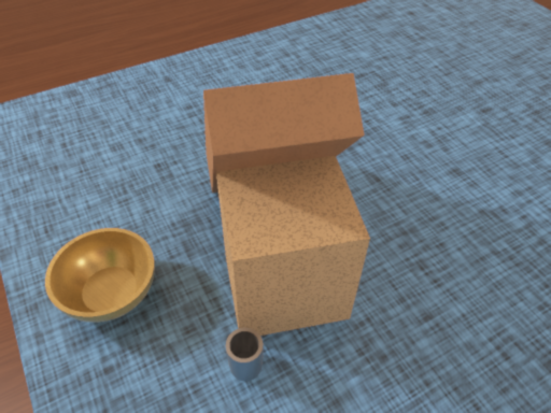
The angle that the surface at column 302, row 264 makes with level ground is 90 degrees.
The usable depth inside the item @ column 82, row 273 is 36 millimeters.
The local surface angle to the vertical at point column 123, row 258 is 44 degrees.
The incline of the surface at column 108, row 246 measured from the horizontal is 61 degrees.
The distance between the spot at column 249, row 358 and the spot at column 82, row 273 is 209 millimeters.
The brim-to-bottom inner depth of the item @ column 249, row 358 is 39 millimeters.
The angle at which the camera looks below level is 49 degrees.
